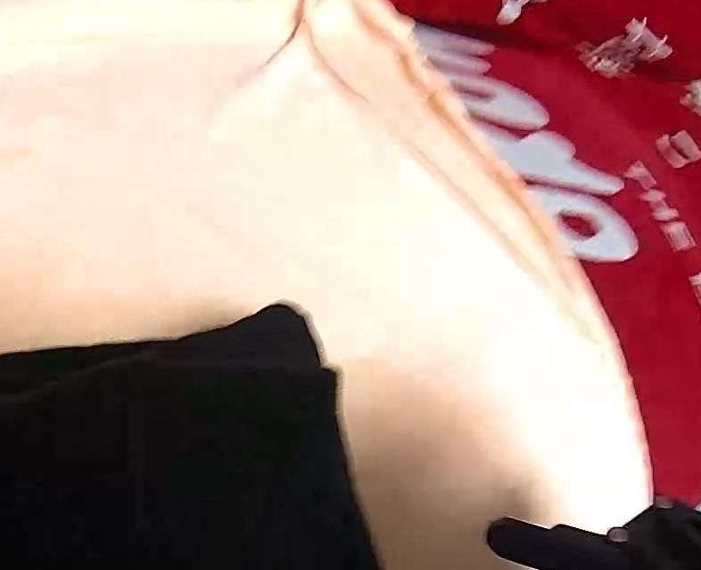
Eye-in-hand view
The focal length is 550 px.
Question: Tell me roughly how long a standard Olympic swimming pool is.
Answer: A standard Olympic swimming pool is 50 metres long.

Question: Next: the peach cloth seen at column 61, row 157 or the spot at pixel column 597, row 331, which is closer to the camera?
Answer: The peach cloth seen at column 61, row 157.

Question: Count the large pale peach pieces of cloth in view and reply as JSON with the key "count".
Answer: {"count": 1}

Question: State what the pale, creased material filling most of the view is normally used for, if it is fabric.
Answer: Fabric like this is normally used for making clothes, bedding or covers.

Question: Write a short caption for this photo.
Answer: Pale peach cloth over red printed fabric

